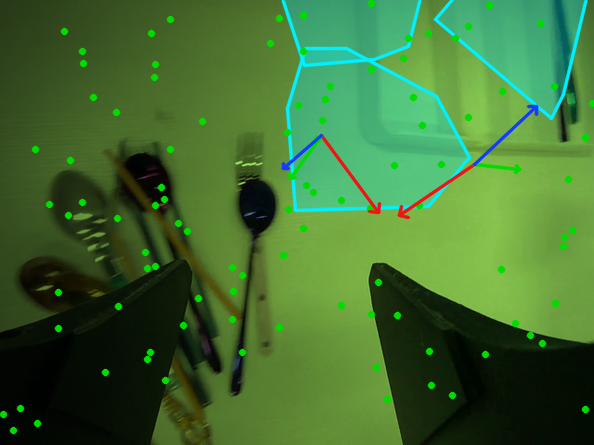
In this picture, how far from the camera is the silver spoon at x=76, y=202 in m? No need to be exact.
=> 0.30 m.
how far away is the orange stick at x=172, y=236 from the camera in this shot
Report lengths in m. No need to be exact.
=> 0.31 m.
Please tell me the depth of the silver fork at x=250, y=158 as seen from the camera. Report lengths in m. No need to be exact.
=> 0.35 m.
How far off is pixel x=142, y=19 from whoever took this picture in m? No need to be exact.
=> 0.32 m.
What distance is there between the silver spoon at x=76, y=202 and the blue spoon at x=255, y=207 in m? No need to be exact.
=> 0.15 m.
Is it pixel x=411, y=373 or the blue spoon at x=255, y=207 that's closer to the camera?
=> Pixel x=411, y=373.
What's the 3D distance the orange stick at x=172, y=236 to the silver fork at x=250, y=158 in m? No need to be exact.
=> 0.11 m.
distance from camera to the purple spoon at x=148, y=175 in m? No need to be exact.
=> 0.30 m.
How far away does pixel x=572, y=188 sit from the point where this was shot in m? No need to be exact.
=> 0.50 m.
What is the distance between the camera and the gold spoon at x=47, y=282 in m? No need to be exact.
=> 0.27 m.
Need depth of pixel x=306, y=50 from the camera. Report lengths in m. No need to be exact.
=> 0.38 m.
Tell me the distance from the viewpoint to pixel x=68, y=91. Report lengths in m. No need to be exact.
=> 0.30 m.
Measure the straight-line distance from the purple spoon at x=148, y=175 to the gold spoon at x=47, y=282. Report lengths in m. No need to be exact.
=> 0.11 m.
